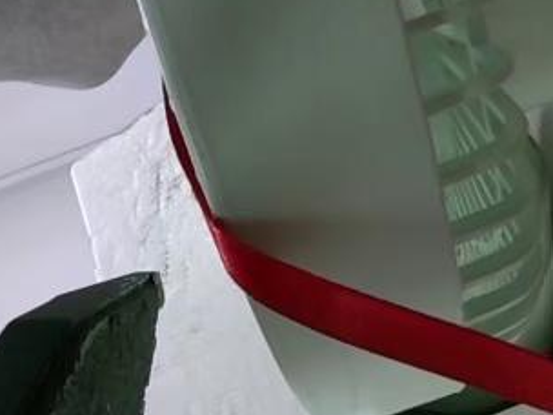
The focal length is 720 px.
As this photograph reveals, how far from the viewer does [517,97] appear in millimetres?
128

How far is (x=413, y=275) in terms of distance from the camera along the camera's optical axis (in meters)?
0.108

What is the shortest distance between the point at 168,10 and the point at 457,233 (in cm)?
6.3

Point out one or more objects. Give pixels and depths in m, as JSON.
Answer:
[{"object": "strap", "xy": [390, 332], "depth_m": 0.090}]

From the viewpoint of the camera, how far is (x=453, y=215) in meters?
0.123

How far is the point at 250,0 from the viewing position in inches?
3.54

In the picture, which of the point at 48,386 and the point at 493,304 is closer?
the point at 48,386

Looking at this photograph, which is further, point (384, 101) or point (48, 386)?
point (384, 101)

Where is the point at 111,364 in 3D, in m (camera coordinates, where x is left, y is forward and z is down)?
(0.019, 0.084, 0.018)

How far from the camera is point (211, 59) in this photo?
9.2cm

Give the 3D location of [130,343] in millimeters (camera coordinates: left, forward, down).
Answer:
(18, 90, 17)

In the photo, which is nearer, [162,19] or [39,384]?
[39,384]

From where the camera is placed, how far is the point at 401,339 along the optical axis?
0.090m

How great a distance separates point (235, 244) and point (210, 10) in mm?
30

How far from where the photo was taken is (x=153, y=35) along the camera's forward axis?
91mm

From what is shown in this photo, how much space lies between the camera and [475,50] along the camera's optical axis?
0.116 meters
